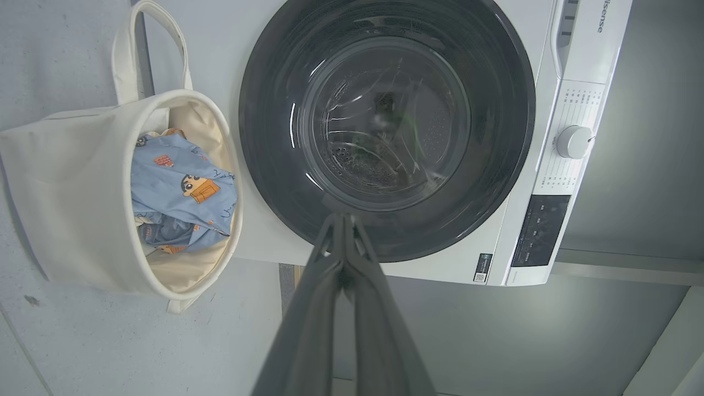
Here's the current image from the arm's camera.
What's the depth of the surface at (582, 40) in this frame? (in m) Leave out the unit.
0.411
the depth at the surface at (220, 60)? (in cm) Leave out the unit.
47.4
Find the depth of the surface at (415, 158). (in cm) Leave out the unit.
50.1
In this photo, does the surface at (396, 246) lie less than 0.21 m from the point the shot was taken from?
No
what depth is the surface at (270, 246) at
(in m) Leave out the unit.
0.586
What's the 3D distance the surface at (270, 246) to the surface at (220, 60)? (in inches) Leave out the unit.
14.8
